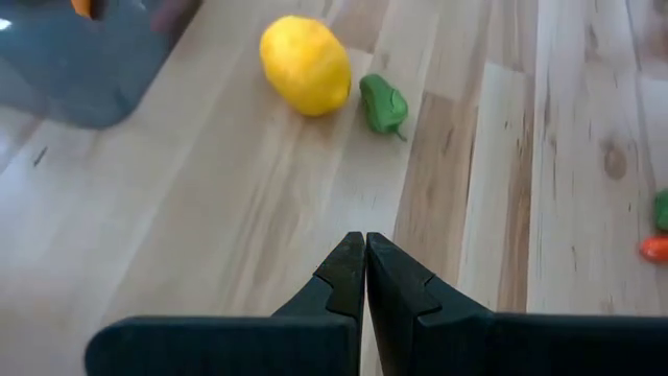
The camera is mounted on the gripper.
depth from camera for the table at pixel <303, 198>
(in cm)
About 20.6cm.
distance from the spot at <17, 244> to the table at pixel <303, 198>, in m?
About 0.151m.
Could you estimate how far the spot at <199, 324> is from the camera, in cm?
About 3.4cm.
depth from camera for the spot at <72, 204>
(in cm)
About 18.6cm.
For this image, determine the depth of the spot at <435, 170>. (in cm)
About 22.6cm.
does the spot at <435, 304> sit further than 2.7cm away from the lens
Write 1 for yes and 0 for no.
1
